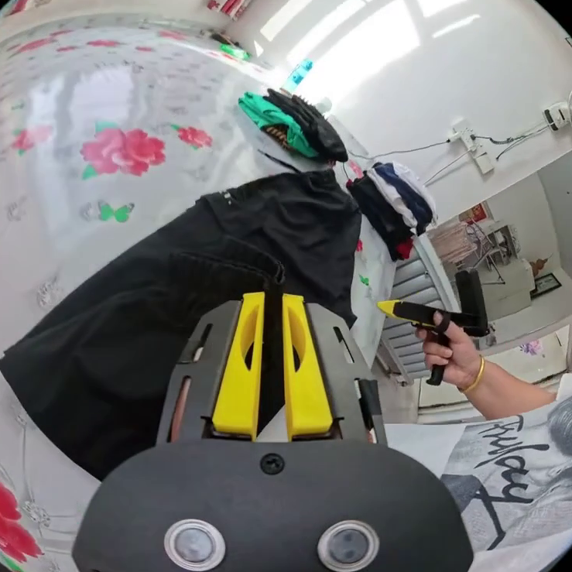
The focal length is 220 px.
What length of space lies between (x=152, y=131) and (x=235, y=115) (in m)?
0.329

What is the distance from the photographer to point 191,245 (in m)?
0.282

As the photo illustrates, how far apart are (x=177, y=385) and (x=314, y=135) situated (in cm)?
72.4

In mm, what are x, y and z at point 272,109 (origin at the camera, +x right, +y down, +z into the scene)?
(-38, -556, 559)

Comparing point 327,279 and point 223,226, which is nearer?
point 223,226

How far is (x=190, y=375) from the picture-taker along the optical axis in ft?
0.234

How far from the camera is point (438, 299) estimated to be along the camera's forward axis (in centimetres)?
142.4

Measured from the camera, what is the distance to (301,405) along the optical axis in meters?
0.065

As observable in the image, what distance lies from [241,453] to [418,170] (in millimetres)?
1710

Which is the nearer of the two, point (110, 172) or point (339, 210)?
point (110, 172)

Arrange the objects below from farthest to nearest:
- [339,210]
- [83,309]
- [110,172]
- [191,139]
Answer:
[339,210]
[191,139]
[110,172]
[83,309]

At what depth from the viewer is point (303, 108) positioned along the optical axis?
58.5cm

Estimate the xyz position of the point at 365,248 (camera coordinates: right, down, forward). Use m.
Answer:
(0.265, -0.128, 0.695)

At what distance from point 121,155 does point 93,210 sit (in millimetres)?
135

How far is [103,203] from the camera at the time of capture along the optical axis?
0.236 meters

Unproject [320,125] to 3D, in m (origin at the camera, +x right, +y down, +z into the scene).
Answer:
(0.124, -0.551, 0.632)

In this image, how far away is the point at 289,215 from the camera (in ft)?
1.501

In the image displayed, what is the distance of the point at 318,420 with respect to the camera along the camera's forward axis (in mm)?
61

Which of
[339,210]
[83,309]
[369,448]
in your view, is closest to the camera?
[369,448]

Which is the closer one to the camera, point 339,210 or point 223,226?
point 223,226

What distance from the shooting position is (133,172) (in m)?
0.285

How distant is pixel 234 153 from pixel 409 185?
58.8 cm

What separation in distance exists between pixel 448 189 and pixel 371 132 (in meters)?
0.649
